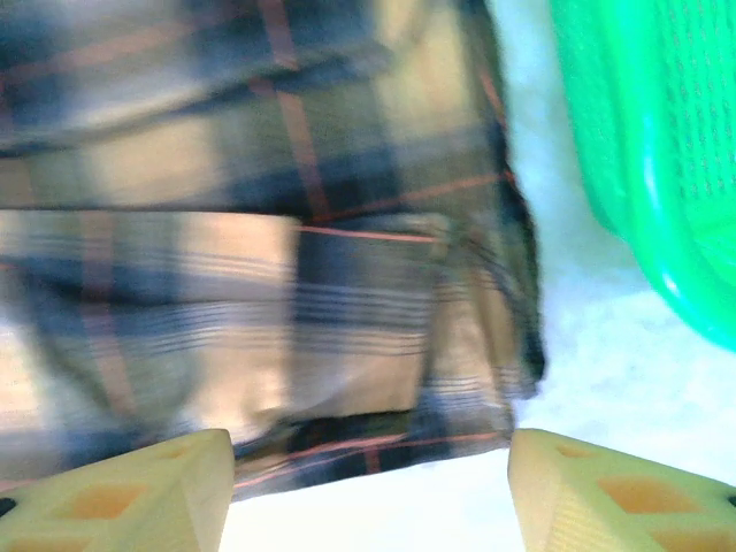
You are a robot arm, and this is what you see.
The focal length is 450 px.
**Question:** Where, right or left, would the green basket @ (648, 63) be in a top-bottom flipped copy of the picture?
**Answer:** right

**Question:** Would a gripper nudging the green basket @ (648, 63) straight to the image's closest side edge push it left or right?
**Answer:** right

